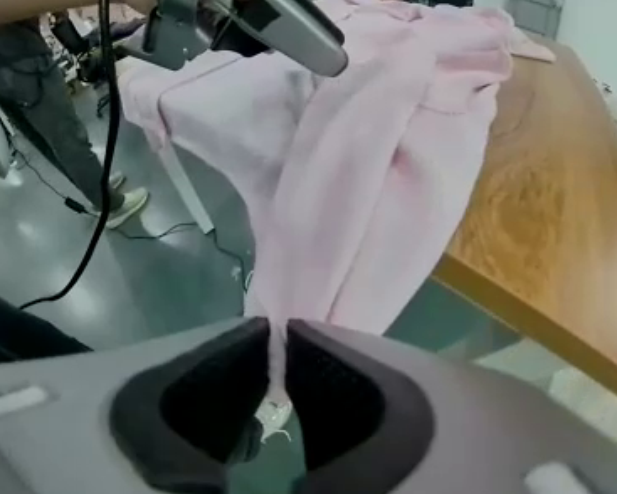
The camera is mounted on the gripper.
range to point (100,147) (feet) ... 6
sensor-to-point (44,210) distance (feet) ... 4
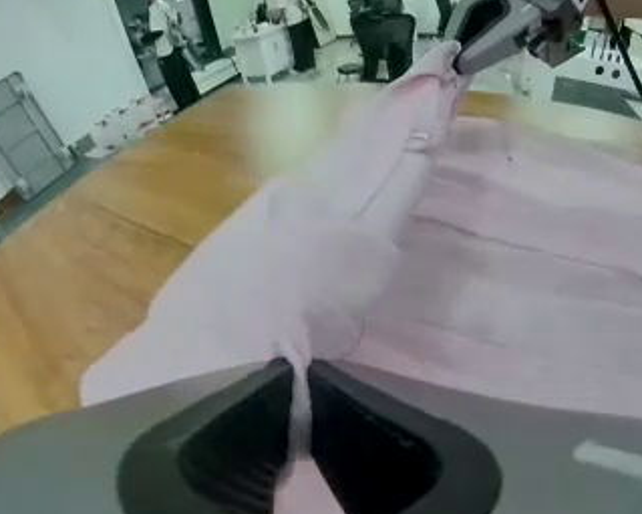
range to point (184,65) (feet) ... 10
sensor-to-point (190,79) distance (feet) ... 10
